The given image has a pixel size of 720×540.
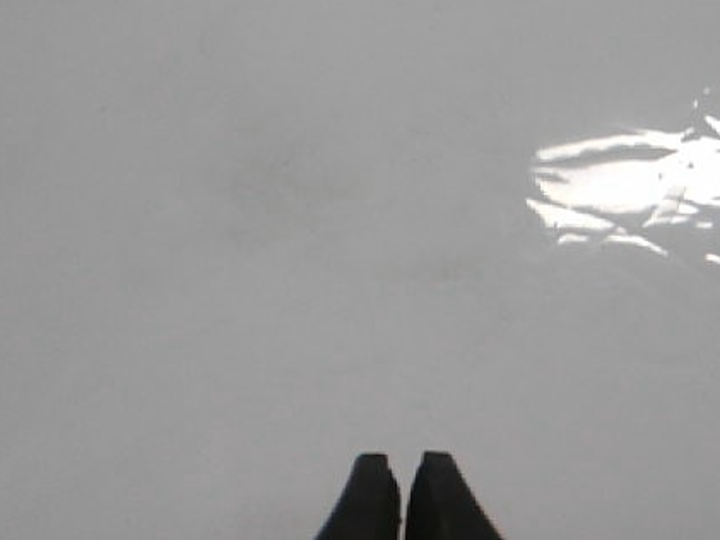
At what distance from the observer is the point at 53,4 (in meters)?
0.286

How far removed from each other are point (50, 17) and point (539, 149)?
6.50 inches

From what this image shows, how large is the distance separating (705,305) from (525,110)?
7.8 cm

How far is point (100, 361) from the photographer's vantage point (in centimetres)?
25.0

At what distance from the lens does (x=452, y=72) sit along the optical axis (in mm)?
262

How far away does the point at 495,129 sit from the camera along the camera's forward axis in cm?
25.5

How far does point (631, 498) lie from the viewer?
0.714ft

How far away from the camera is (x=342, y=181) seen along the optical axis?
0.840 feet

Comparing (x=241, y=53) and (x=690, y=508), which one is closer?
(x=690, y=508)

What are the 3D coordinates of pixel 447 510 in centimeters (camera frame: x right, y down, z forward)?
(1.0, 2.7, 9.4)

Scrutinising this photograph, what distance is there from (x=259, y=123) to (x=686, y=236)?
13.3 cm

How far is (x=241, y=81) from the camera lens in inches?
10.62

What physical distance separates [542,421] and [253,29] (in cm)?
15.2

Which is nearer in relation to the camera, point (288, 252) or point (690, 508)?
point (690, 508)

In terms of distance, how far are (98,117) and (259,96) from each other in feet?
0.168

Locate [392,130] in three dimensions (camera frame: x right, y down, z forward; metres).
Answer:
(0.010, -0.043, 0.259)

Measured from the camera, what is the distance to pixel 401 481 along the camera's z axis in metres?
0.102

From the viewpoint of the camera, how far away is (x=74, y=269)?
25.9 centimetres

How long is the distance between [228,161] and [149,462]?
0.092 meters

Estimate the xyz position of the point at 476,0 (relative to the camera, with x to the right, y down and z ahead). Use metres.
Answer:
(0.037, -0.086, 0.269)
